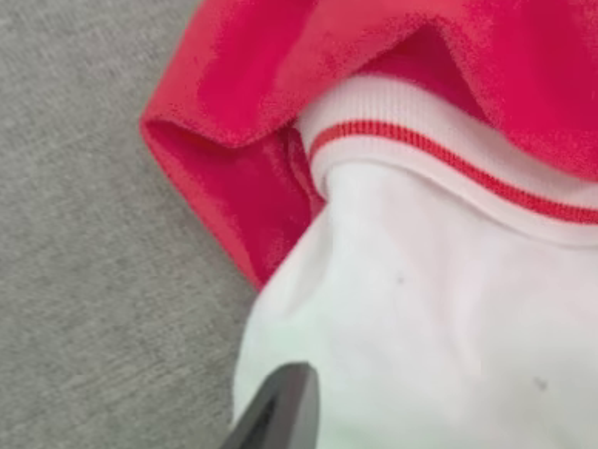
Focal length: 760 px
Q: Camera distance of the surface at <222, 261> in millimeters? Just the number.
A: 164
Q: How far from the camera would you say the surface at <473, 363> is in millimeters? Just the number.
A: 117
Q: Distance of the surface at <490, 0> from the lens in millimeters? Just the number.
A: 122
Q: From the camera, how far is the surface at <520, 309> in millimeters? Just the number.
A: 119
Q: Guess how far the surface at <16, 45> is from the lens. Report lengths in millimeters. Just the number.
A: 192
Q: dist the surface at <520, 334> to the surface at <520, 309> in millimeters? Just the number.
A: 4
